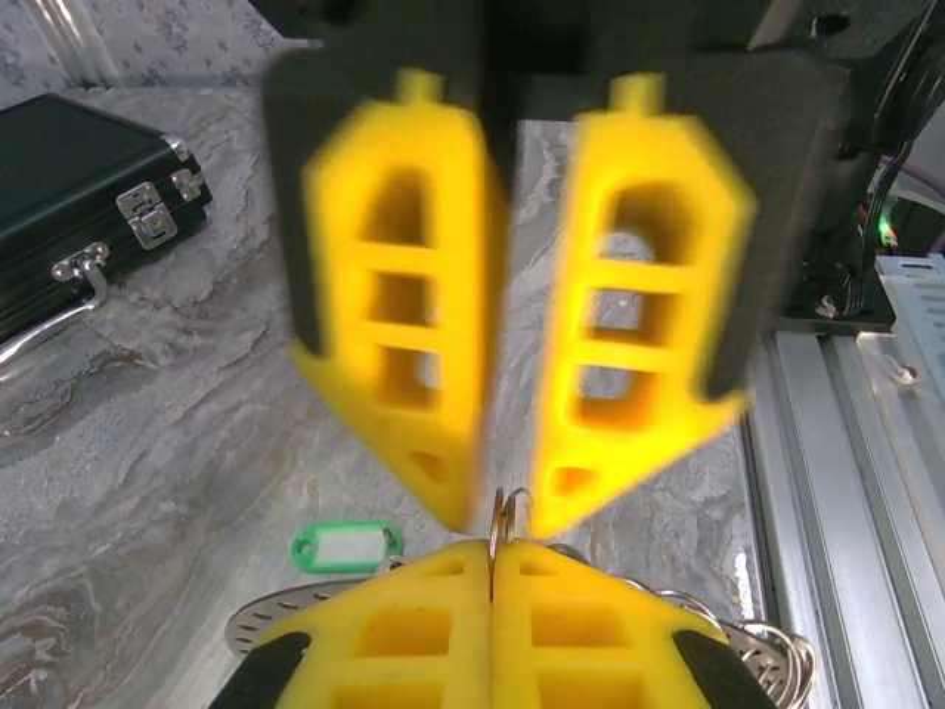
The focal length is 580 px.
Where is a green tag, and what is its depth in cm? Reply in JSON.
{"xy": [330, 547], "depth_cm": 25.4}
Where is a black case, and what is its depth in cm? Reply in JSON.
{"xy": [90, 177], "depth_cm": 36.7}
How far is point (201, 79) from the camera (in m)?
0.73
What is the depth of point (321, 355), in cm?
8.1
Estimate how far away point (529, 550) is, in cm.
8.4
